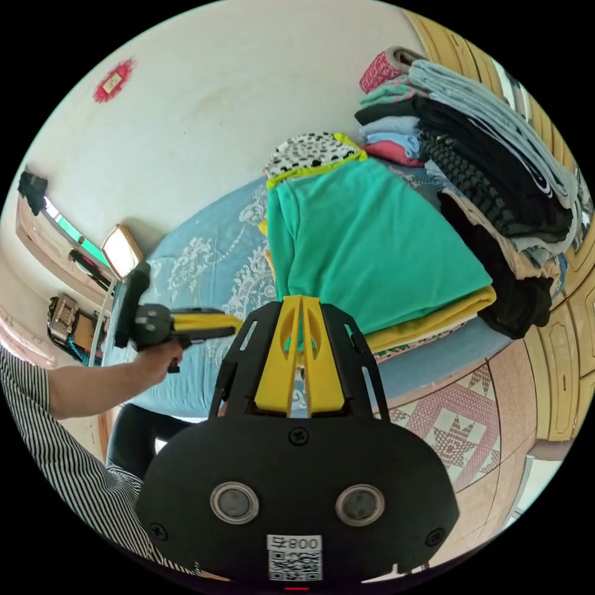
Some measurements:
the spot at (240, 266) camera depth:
594 millimetres.
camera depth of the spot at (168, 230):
1103 millimetres.
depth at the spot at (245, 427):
46 millimetres.
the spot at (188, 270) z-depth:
739 millimetres.
